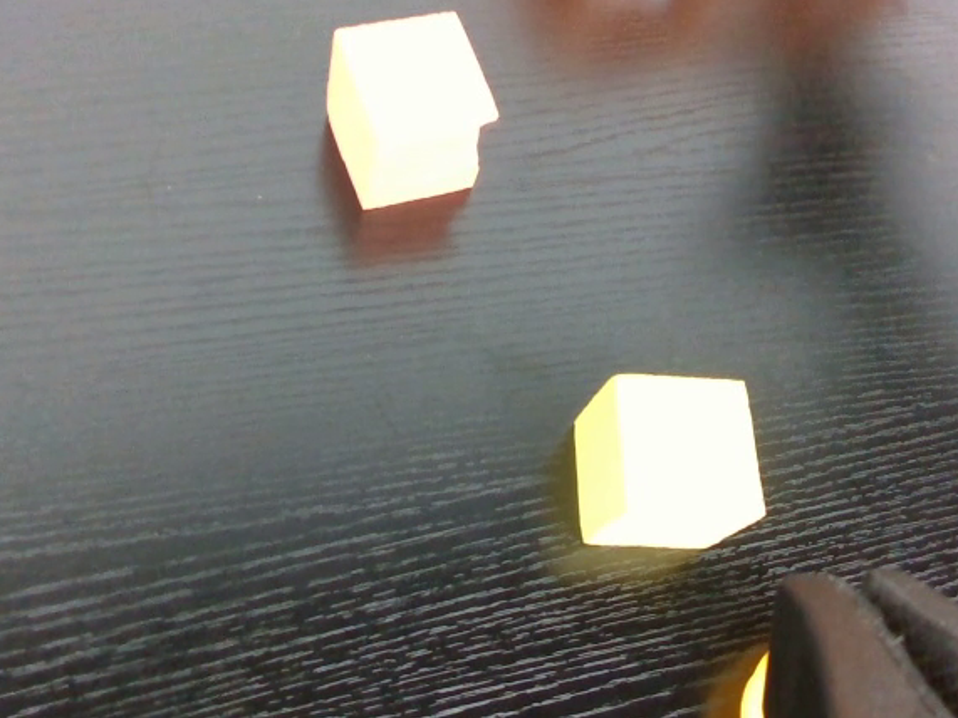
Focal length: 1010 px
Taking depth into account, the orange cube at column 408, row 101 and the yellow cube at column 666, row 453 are 12.2 centimeters apart.
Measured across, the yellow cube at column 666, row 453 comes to 4.9 centimeters.
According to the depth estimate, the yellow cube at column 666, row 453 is 25.6 centimeters from the camera.
